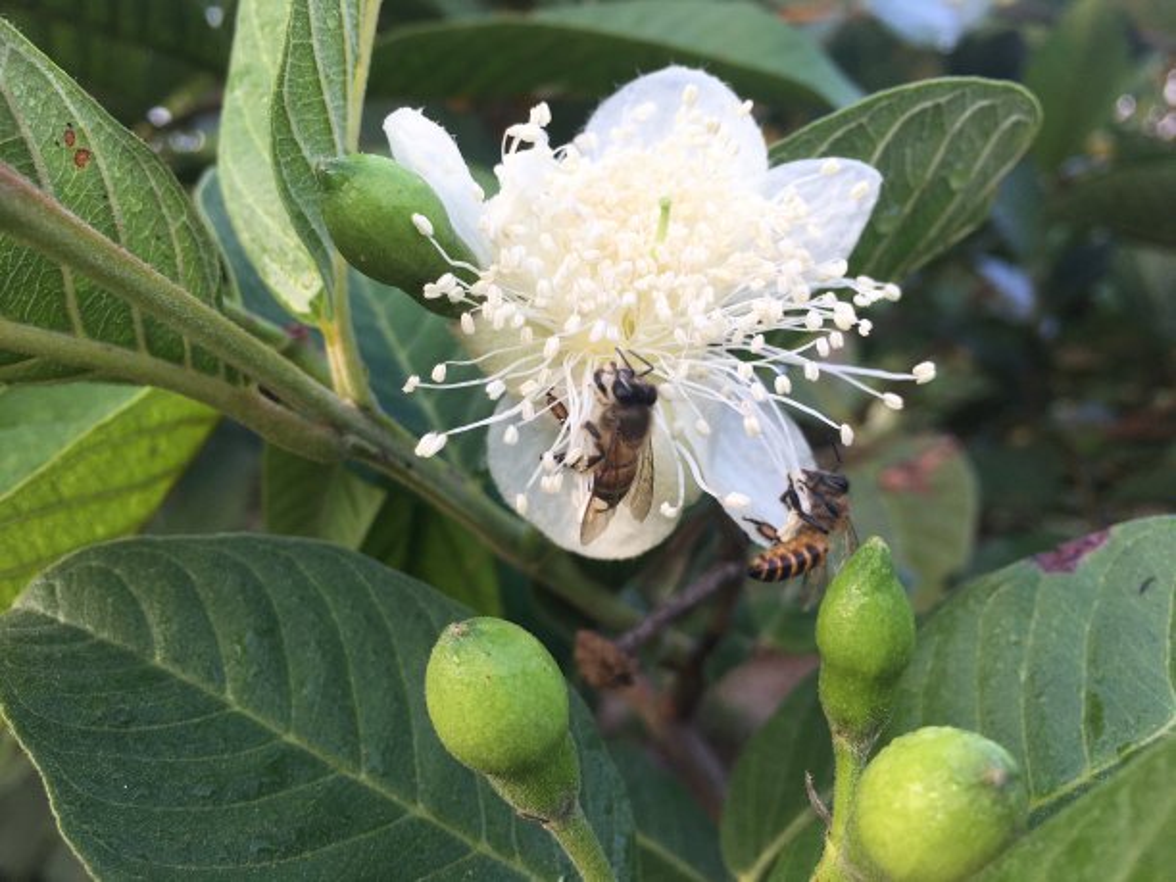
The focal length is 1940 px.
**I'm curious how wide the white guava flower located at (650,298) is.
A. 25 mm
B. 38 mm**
B

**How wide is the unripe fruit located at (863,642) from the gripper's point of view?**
6 mm.

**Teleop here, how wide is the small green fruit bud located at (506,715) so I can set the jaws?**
8 mm.

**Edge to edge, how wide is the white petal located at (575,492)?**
14 mm.

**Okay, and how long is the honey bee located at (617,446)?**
12 mm.

